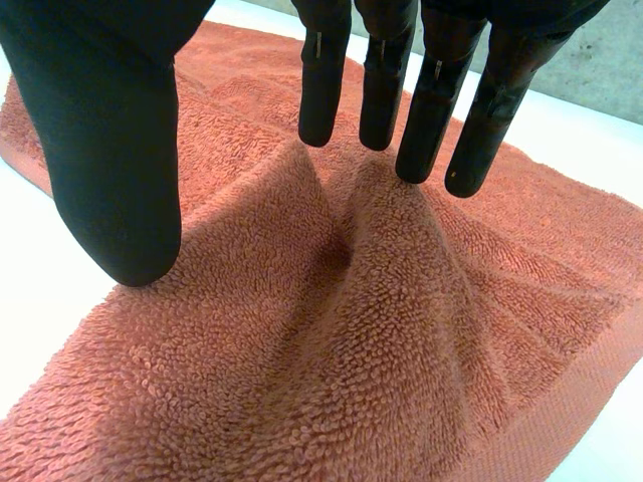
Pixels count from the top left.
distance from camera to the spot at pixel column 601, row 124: 560 mm
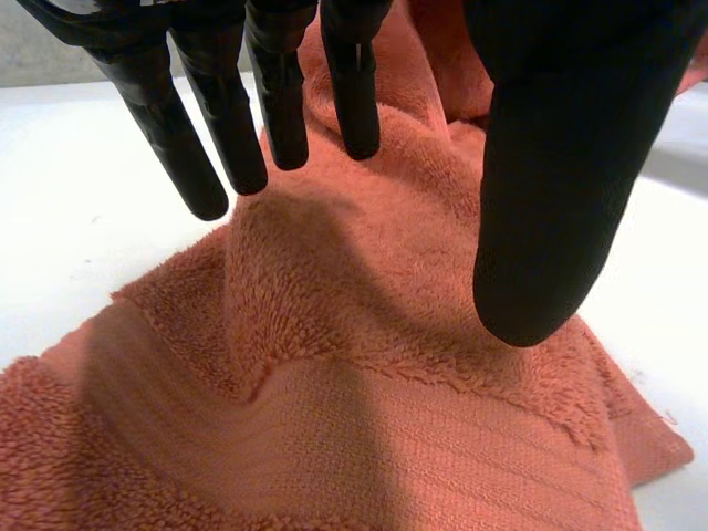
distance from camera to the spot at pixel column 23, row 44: 588 mm
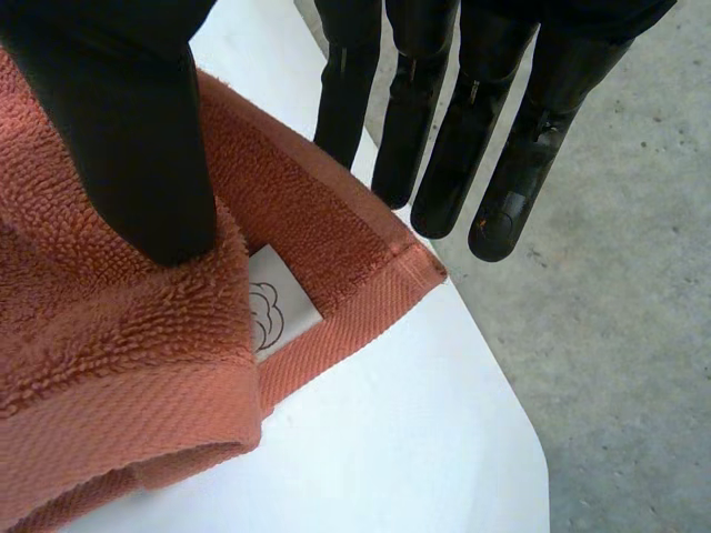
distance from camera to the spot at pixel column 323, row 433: 231 mm
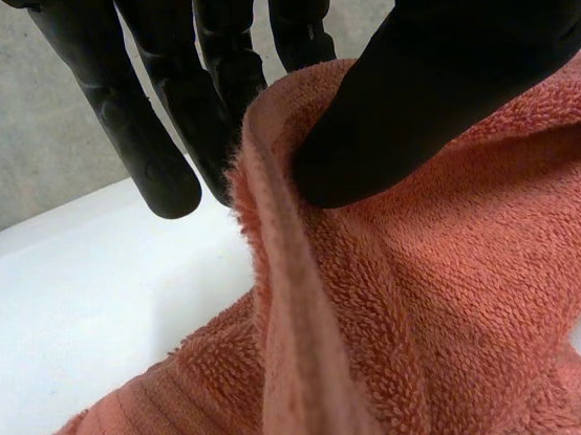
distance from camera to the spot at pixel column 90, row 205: 542 mm
